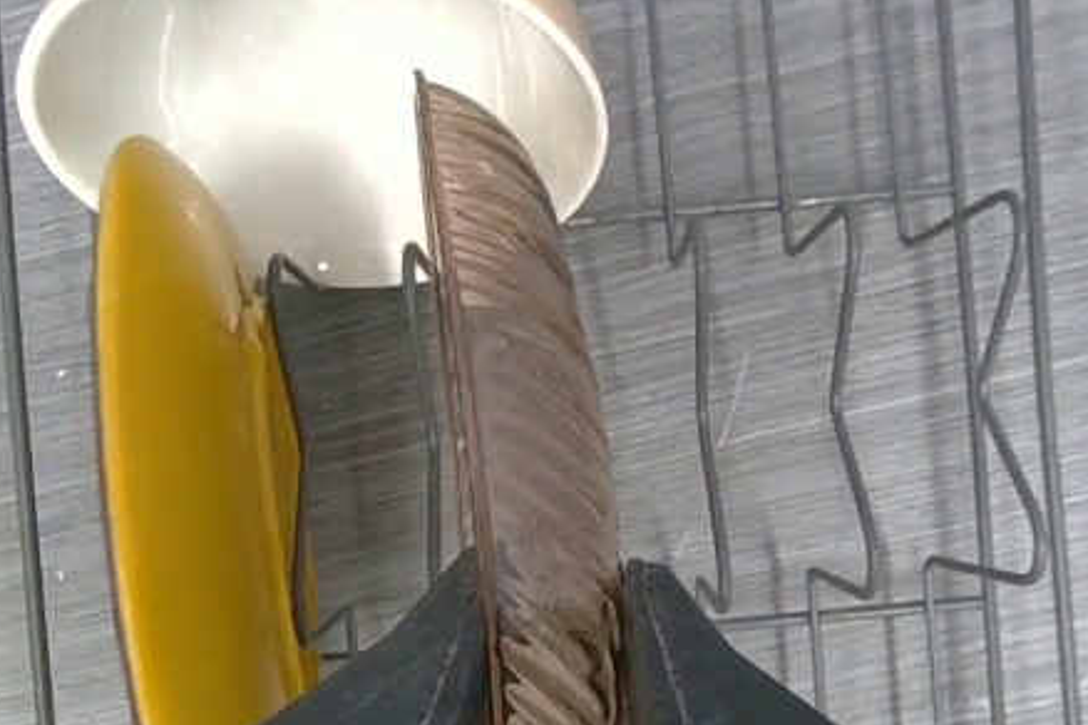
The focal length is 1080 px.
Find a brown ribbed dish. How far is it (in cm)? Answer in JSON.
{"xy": [517, 304], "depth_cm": 13.5}
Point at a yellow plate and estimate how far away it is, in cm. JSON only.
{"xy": [175, 480], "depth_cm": 15.0}
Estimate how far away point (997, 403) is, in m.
0.30
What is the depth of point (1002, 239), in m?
0.30
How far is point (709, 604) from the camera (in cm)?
30.3
